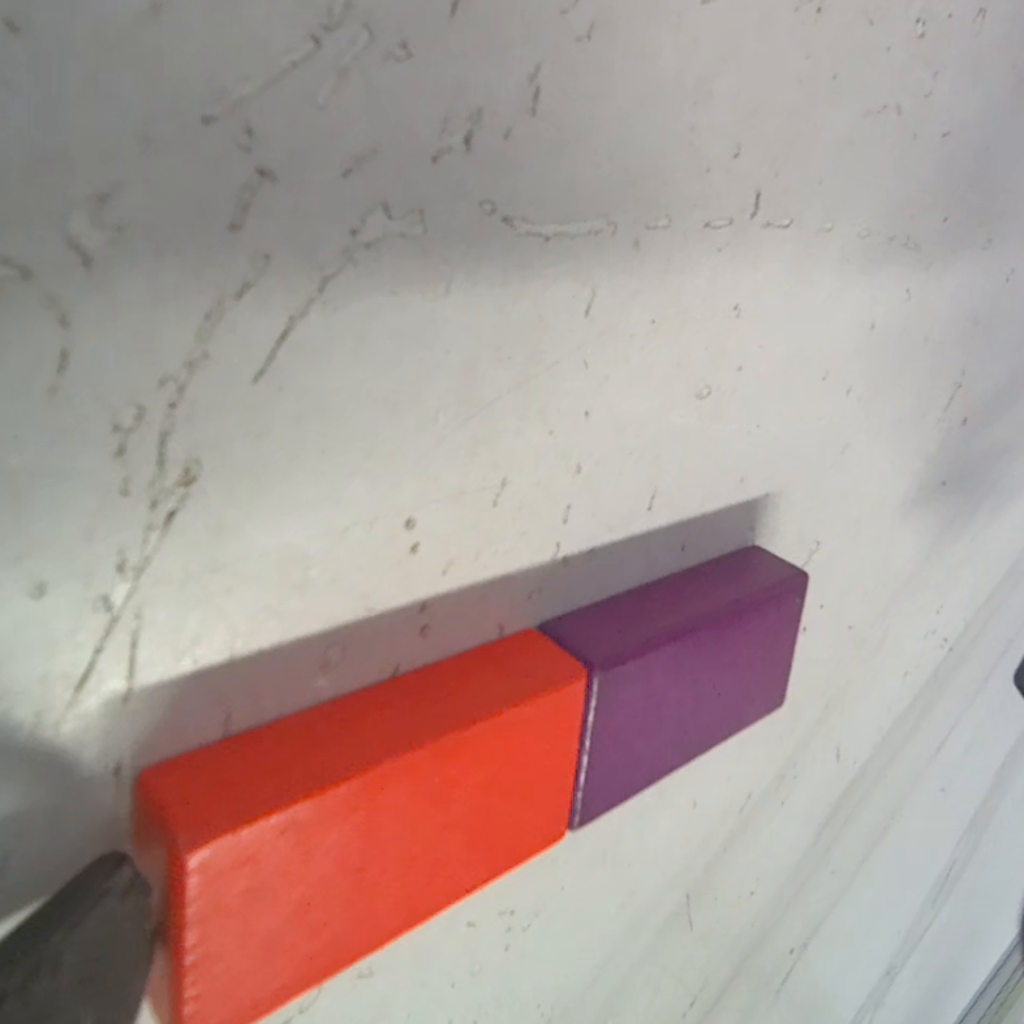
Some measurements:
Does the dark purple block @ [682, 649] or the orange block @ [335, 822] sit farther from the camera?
the dark purple block
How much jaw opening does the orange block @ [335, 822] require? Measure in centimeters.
3 cm
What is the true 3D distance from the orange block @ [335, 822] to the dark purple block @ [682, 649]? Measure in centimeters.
6 cm
